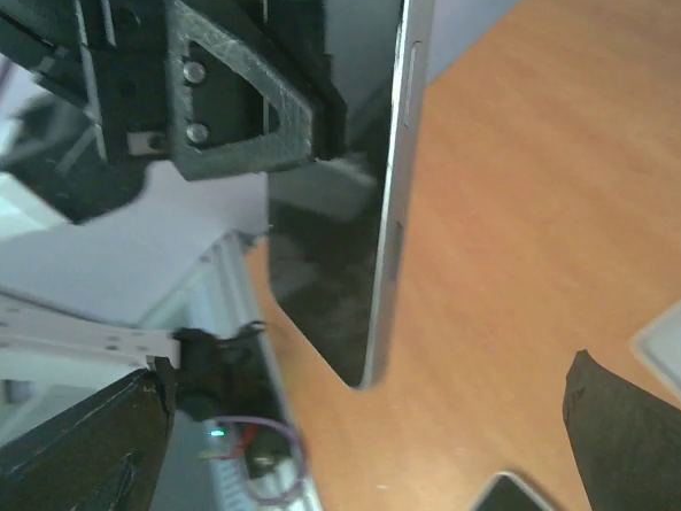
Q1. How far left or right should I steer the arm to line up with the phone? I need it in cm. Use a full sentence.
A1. To be in line with the phone, the fingertips should slide 12.0cm right.

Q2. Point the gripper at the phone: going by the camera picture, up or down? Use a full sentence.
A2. From the wrist cam's viewpoint, getting the tool on the phone means going down.

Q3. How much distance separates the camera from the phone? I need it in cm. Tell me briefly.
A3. The z-distance from the camera to the phone is 37.6cm.

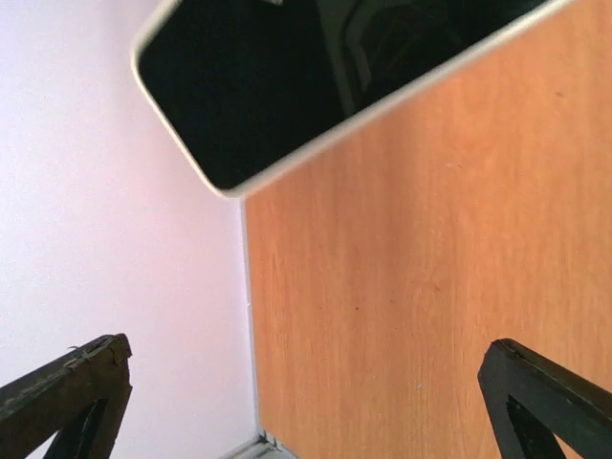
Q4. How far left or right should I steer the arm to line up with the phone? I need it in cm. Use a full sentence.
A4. To be in line with the phone, the fingertips should slide 3.6cm left.

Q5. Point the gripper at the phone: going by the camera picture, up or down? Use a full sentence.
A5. From the wrist cam's viewpoint, getting the tool on the phone means going up.

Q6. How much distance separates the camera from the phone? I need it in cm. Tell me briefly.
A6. The z-distance from the camera to the phone is 14.4cm.

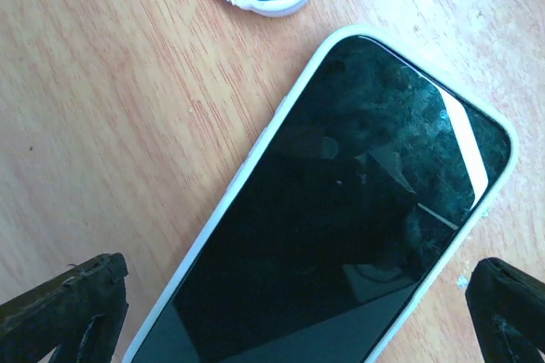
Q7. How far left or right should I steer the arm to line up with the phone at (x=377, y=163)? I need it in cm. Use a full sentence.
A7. To be in line with the phone at (x=377, y=163), the fingertips should slide 2.6cm right.

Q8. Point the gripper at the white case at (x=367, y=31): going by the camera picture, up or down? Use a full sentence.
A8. From the wrist cam's viewpoint, getting the tool on the white case at (x=367, y=31) means going up.

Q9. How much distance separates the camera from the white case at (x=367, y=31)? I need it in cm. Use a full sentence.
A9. The z-distance from the camera to the white case at (x=367, y=31) is 11.4cm.

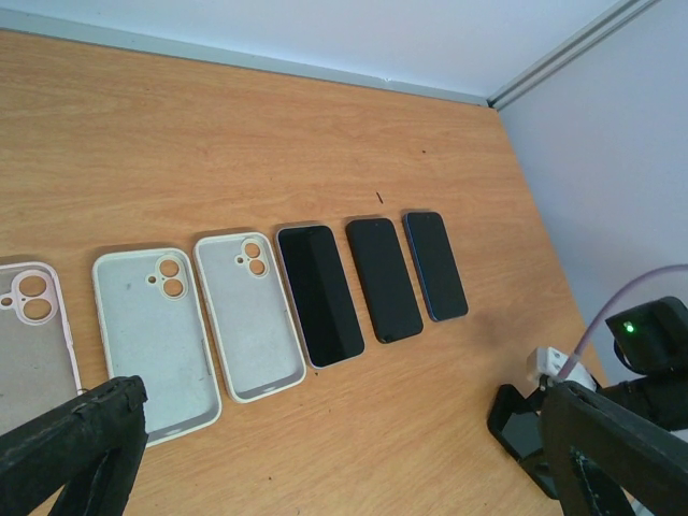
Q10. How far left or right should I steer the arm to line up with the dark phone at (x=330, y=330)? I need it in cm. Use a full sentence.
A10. To be in line with the dark phone at (x=330, y=330), the fingertips should slide 1.5cm left.

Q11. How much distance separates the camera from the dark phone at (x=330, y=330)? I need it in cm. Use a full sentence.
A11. The z-distance from the camera to the dark phone at (x=330, y=330) is 42.9cm.

